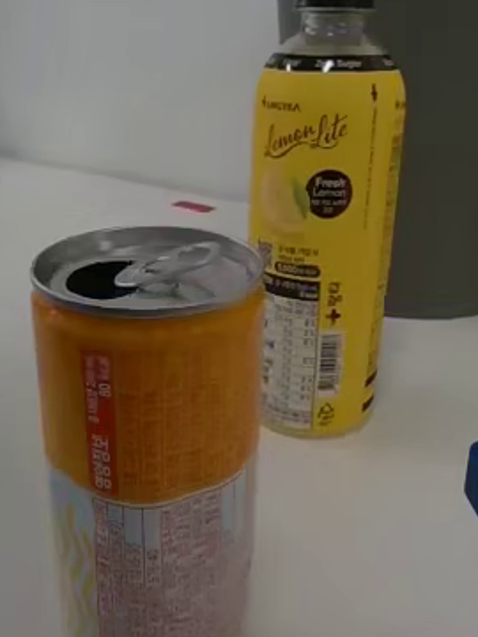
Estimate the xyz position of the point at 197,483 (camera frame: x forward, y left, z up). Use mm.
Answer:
(153, 9, -36)

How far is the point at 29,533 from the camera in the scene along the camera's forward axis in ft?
0.87

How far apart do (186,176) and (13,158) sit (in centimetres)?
25.9

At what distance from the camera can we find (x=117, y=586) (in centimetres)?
16.3

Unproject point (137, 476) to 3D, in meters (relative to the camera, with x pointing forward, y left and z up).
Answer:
(0.148, 0.022, -0.033)

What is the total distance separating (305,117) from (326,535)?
0.16 m

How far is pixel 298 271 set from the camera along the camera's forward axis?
0.946 feet

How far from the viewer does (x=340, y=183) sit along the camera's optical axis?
270 mm

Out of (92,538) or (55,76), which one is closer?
(92,538)

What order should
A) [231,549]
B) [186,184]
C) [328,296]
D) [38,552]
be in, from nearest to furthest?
[231,549] < [38,552] < [328,296] < [186,184]

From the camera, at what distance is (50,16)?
2.383 feet

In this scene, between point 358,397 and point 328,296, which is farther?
point 358,397

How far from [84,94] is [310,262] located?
545 mm

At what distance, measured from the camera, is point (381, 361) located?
395 millimetres

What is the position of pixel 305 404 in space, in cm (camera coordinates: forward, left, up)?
(31.5, -2.9, -3.8)

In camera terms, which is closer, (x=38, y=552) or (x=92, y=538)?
(x=92, y=538)

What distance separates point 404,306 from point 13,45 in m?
0.58

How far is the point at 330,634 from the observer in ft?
0.76

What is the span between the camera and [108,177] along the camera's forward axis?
2.482ft

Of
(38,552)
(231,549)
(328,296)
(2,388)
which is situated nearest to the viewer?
(231,549)

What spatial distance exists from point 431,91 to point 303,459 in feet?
0.69

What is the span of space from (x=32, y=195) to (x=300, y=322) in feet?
1.54

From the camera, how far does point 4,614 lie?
0.23 meters
